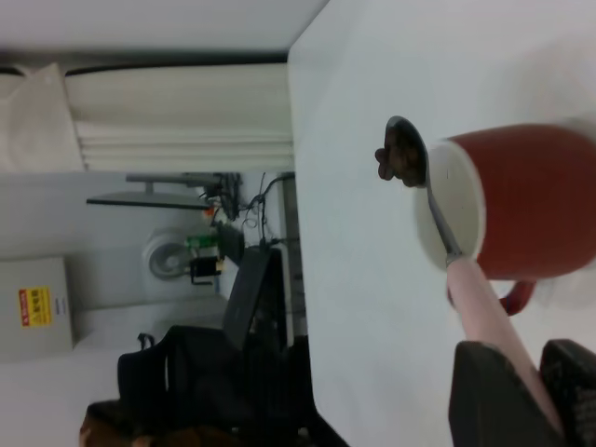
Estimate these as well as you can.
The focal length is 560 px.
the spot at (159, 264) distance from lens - 2810 millimetres.
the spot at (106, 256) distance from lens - 2814 millimetres.
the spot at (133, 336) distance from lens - 2867 millimetres.
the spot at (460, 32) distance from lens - 442 millimetres.
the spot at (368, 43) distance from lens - 606 millimetres.
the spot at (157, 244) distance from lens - 2769 millimetres.
